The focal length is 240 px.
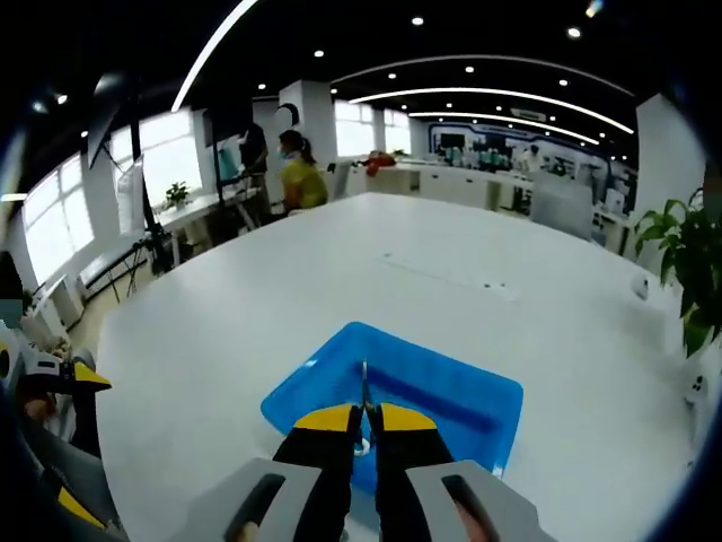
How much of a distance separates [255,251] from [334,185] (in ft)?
4.621

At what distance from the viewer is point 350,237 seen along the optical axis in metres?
0.565

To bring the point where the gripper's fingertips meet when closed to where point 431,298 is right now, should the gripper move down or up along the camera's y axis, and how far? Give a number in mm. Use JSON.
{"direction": "up", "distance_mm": 46}

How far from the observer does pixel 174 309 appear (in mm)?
343

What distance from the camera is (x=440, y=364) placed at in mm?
181

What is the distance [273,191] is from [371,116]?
3215 millimetres

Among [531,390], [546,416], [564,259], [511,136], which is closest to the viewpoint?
[546,416]

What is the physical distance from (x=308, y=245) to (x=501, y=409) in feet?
1.620

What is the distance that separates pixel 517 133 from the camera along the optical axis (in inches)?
160.53

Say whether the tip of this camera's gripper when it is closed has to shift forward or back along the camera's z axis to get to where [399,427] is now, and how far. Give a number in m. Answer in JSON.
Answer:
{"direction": "back", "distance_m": 0.047}

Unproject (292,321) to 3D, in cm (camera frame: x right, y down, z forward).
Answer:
(-9.7, 4.5, 31.0)

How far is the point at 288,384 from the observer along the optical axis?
0.169 metres

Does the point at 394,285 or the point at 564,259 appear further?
the point at 564,259

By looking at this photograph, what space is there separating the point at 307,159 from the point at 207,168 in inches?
124.27

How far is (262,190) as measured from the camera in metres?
2.189

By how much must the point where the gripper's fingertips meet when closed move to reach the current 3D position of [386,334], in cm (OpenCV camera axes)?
(1.5, -2.1, 8.1)

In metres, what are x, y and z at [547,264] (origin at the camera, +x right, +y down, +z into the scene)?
(0.410, -0.052, 0.416)

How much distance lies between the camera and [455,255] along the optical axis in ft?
1.497

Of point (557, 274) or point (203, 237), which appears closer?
point (557, 274)

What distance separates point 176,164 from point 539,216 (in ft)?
15.957

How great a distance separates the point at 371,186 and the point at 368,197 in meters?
2.097

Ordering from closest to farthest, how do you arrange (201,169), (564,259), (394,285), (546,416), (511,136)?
(546,416), (394,285), (564,259), (201,169), (511,136)

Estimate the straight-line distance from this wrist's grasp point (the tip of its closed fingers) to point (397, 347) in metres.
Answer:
0.080

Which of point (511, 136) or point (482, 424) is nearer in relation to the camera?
point (482, 424)

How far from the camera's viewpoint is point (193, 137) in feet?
8.985

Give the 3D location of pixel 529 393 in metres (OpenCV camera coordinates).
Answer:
(0.171, 0.109, 0.186)

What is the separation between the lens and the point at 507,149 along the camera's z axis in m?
4.034
